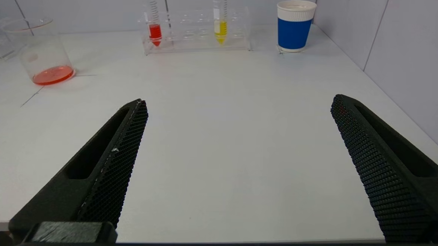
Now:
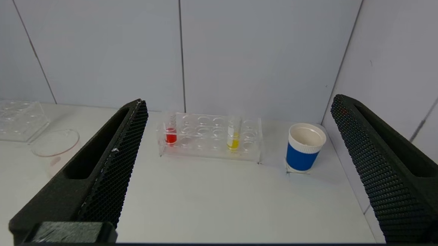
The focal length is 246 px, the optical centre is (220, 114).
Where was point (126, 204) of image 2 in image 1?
[111, 86]
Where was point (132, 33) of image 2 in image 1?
out of view
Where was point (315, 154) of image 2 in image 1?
[308, 22]
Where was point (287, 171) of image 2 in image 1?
[280, 53]
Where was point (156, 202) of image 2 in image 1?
[144, 82]
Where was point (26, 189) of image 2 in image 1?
[4, 86]
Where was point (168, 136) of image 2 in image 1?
[152, 30]
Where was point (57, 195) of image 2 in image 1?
on the gripper
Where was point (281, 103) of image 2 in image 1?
[268, 3]
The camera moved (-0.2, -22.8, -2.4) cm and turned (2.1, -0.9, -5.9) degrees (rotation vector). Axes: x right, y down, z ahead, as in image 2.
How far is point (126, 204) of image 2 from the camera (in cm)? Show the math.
Same point in image 1: (111, 86)
Lens distortion: small
Without the rotation = (111, 86) rotated by (-2.1, 0.9, 5.9) degrees = (119, 85)
Disparity in y = 85 - 204 = -119 px
Pixels from centre = 85 - 114 = -29 px
Depth = (focal length · move down - pixels from centre · move ahead) / disparity = (246 · (-22.8) - (-29) · (-2.4)) / (-119) = (-5608.8 - 69.6) / (-119) = -5678.4 / (-119) = 47.7 cm
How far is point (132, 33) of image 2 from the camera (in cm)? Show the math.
Same point in image 1: out of view, so can't triangulate
Estimated depth ≈ 59.4 cm
